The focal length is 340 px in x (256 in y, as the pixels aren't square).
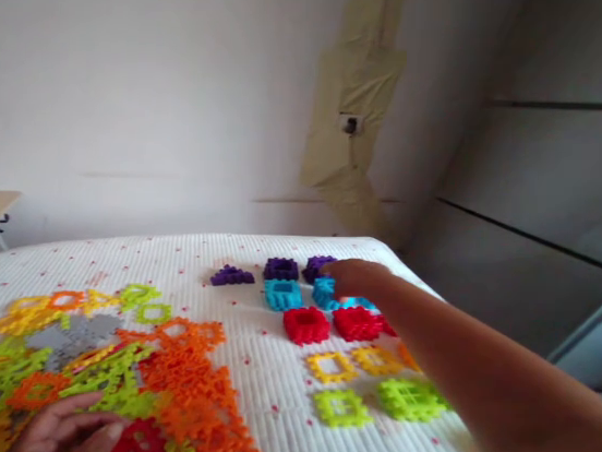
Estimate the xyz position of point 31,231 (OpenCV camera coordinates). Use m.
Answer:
(-0.983, 0.018, 1.088)

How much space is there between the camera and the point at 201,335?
1.459 ft

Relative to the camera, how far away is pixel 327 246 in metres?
0.76

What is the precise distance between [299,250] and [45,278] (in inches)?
19.32

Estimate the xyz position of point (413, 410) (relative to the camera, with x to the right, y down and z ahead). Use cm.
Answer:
(11.3, 25.1, 36.3)

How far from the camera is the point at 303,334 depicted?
17.91 inches

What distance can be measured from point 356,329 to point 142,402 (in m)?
0.29

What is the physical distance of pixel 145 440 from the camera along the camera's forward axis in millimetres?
288

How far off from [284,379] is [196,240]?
0.44 metres

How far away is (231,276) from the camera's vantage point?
56.9 centimetres

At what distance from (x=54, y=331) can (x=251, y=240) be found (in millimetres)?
456

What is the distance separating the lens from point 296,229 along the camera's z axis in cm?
148.6

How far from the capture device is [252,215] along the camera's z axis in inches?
52.01

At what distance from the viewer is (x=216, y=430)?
0.994ft

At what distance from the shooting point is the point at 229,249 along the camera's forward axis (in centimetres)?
70.4

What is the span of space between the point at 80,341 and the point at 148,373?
12.0 cm

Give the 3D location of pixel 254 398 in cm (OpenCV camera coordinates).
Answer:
(-5.1, 26.0, 36.5)
